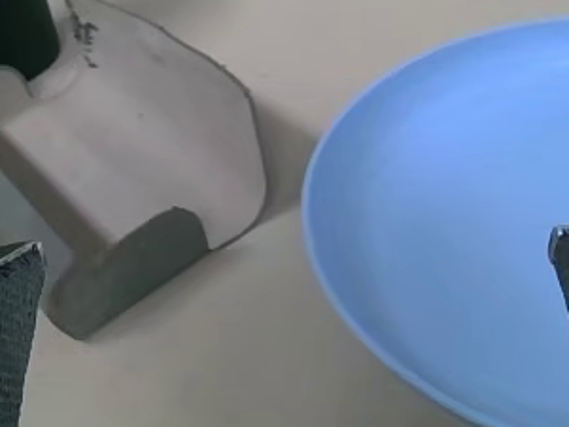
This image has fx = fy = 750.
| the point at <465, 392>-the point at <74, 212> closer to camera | point at <465, 392> |
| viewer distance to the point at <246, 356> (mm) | 232 |
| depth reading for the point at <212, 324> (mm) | 244 |
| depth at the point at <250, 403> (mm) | 219 |
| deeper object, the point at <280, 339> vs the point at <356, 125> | point at <356, 125> |
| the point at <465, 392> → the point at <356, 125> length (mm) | 109 |
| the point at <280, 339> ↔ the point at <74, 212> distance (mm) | 115 |
